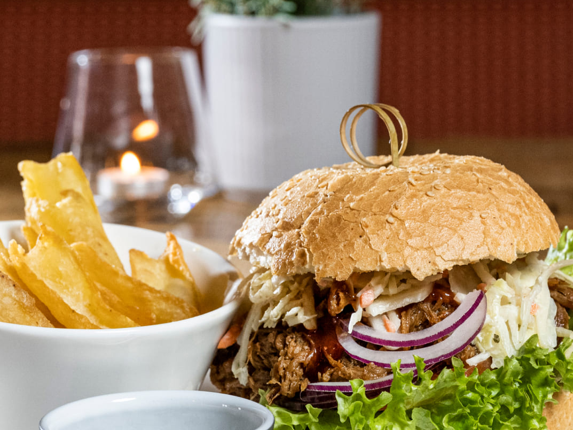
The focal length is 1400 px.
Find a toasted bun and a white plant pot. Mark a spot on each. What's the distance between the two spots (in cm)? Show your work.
Toasted bun: at (397, 218), depth ~ 48.1 cm
White plant pot: at (286, 92), depth ~ 94.9 cm
Gap across the image ~ 11.5 cm
Depth gap = 94.9 - 48.1 = 46.8 cm
Total distance = sqrt(gap across the image**2 + depth gap**2) = sqrt(11.5**2 + 46.8**2) = 48.2 cm
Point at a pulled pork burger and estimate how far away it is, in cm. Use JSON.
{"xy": [418, 332], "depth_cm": 48.3}
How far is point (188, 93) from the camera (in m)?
0.899
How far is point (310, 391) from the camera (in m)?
0.480
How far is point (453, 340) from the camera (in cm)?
48.0
